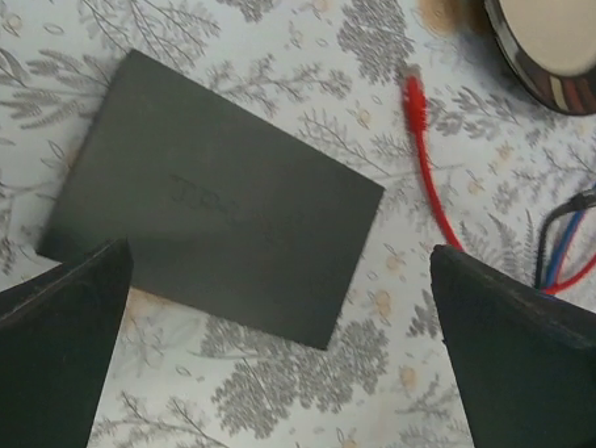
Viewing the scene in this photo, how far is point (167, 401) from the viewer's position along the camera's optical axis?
0.892 ft

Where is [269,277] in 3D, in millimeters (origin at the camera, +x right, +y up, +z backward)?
(-15, -27, -268)

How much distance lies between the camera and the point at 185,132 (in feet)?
0.78

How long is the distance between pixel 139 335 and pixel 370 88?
19.8 centimetres

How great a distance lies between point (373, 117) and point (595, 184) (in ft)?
0.80

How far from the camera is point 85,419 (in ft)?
0.40

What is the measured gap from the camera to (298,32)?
0.29 metres

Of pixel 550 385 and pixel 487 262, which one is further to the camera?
pixel 487 262

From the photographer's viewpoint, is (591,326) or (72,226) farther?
(72,226)

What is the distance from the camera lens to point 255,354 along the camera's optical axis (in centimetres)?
29.5

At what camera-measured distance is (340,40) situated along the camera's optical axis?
306 mm

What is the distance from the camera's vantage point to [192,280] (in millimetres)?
248

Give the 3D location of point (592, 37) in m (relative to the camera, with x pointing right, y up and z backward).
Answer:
(0.239, 0.151, -0.411)

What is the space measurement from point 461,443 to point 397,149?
22.3 centimetres

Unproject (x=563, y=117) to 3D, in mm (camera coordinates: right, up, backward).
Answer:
(216, 87, -418)

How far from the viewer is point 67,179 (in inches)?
8.66

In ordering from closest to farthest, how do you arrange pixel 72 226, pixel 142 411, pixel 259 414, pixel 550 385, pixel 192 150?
1. pixel 550 385
2. pixel 72 226
3. pixel 192 150
4. pixel 142 411
5. pixel 259 414

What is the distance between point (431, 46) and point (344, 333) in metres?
0.20

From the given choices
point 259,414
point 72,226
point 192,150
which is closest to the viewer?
point 72,226

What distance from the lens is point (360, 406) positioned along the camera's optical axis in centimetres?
33.7

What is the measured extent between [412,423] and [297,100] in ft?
0.76

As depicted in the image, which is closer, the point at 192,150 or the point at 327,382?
the point at 192,150

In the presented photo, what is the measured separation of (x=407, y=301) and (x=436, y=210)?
64 millimetres
